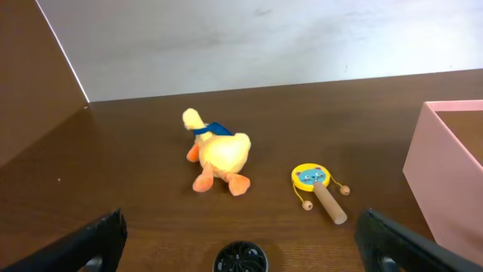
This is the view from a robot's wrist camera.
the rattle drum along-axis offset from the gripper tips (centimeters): 18.0
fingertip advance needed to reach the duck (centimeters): 21.8
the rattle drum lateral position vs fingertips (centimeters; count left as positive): -9.5
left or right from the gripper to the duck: left
